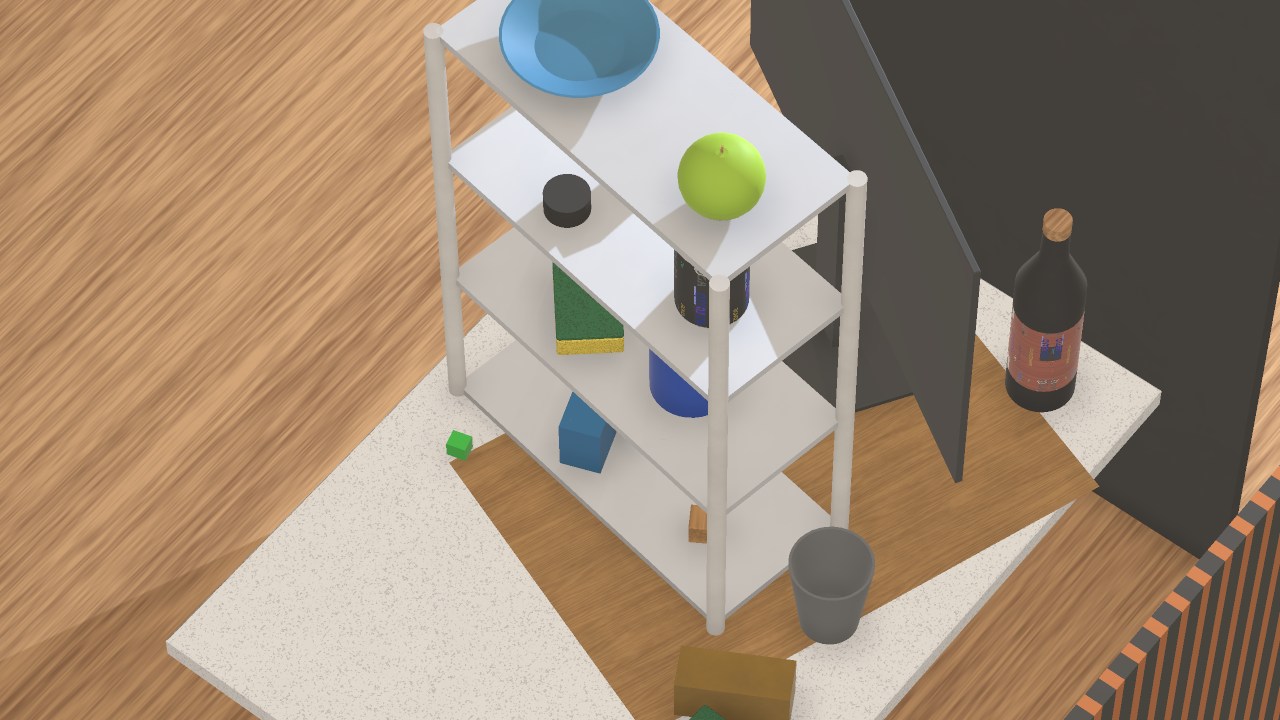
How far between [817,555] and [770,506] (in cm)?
12.5

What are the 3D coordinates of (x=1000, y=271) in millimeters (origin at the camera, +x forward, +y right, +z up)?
(5651, 423, 104)

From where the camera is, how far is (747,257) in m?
4.535

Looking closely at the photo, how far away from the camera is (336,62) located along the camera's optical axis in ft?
20.475

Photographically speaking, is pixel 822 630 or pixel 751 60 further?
pixel 751 60

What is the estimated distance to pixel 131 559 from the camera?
5818 mm

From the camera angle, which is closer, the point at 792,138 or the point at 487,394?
the point at 792,138

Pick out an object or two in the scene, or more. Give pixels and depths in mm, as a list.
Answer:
- cup (830,582): 5041 mm
- monitor (900,223): 4889 mm

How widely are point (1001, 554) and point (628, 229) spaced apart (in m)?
0.587

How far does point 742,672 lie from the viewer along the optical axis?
4.937 m

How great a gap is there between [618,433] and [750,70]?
117.1 centimetres

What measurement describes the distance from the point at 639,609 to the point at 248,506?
0.942 m

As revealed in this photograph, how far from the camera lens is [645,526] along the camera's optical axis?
200.62 inches

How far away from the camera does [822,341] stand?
5.227 metres

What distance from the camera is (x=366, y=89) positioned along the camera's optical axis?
20.393ft

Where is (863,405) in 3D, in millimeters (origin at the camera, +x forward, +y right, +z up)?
(5181, 240, -49)

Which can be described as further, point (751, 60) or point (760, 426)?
point (751, 60)

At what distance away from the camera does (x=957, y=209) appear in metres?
5.618
